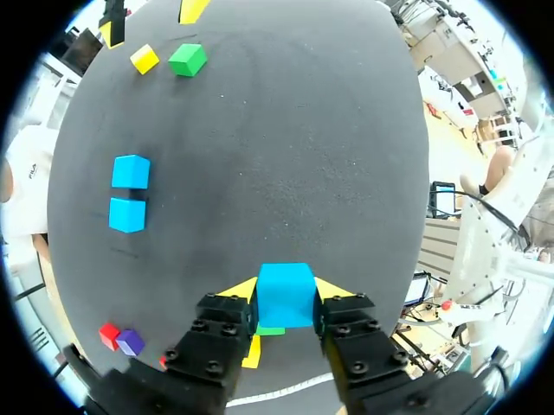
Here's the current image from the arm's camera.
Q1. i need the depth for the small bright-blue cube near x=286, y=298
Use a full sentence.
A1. The camera sees the small bright-blue cube near x=286, y=298 at a depth of 3.5 inches.

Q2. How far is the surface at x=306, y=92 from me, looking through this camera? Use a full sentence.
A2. The surface at x=306, y=92 has a depth from the camera of 6.5 inches.

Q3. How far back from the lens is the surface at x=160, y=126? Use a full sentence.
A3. The surface at x=160, y=126 is at a depth of 5.8 inches.

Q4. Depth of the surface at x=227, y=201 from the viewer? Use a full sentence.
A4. The distance between the lens and the surface at x=227, y=201 is 6.4 inches.

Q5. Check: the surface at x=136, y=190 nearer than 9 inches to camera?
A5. Yes.

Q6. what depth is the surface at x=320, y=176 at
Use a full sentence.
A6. Looking through the camera, the surface at x=320, y=176 is about 6.7 inches away.

